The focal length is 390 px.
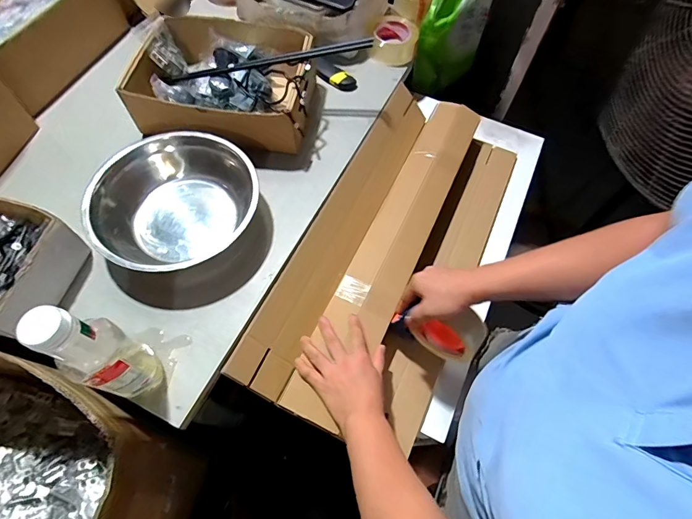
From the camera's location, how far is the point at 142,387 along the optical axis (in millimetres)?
511

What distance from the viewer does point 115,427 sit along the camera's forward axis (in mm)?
488

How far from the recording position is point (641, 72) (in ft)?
2.676

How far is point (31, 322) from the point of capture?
0.355 meters

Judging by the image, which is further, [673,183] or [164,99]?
[673,183]

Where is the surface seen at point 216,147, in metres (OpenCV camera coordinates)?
(-0.217, -0.187, 0.657)

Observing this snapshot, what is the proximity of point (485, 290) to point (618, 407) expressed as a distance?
0.761ft

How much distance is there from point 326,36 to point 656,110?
70.1 cm

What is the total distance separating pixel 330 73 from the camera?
0.836 m

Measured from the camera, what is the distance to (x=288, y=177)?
2.301 ft

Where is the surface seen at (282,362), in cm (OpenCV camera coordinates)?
(-10.0, 16.2, 61.1)

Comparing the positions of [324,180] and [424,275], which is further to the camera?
[324,180]

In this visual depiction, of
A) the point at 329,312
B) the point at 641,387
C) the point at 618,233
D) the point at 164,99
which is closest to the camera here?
the point at 641,387

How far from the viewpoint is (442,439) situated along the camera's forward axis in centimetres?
60.1

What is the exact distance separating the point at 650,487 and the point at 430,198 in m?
0.558

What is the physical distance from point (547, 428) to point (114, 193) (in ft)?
1.970

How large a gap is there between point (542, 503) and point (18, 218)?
735 mm

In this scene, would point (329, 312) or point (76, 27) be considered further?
point (76, 27)

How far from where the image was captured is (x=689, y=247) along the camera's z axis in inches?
10.33

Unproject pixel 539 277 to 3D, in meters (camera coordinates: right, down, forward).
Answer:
(0.217, 0.020, 0.437)

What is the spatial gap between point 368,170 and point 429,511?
1.765 ft

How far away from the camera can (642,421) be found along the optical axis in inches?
8.87

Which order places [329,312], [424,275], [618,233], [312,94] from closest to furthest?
[618,233]
[424,275]
[329,312]
[312,94]
